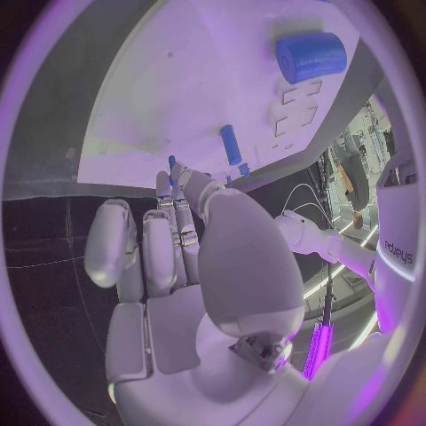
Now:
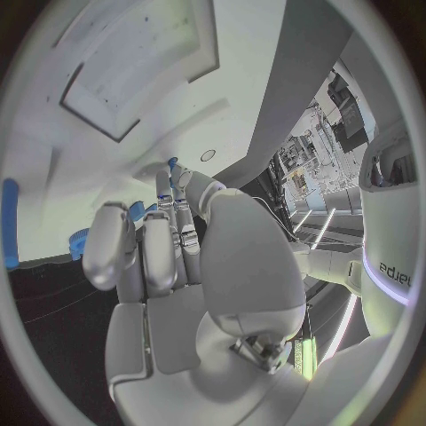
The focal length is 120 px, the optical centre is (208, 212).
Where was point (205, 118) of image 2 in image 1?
[295, 131]
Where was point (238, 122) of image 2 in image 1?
[306, 132]
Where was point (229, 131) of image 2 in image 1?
[301, 136]
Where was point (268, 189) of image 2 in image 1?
[316, 181]
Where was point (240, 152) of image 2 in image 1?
[302, 147]
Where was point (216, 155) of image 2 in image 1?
[291, 147]
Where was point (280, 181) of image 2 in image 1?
[328, 176]
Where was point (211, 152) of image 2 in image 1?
[290, 145]
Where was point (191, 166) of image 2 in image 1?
[278, 151]
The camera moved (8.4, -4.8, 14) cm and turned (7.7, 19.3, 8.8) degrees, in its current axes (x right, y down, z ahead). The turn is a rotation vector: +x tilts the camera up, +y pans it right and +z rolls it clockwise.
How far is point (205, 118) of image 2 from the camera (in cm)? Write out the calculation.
In image 1: (295, 131)
Lens distortion: too large to triangulate
Depth: about 10.1 cm
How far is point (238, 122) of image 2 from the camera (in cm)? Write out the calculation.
In image 1: (306, 132)
Lens distortion: too large to triangulate
Depth: about 13.4 cm
